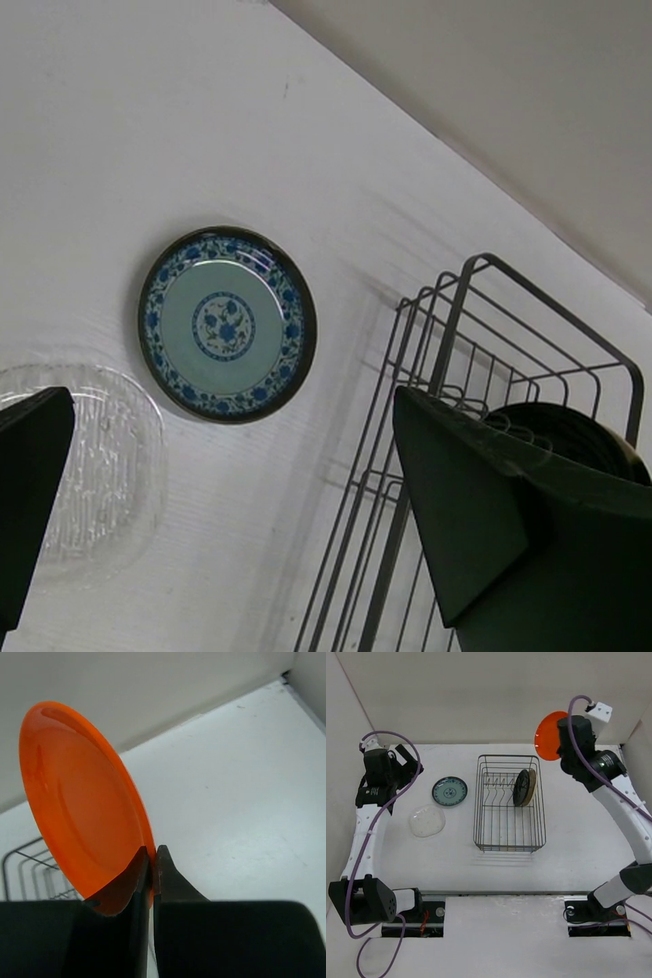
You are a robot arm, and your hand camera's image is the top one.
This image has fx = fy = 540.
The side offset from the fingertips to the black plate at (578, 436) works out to 286 mm right.
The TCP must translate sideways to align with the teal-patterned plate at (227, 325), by 11 mm left.
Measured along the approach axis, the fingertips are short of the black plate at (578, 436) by 141 mm.
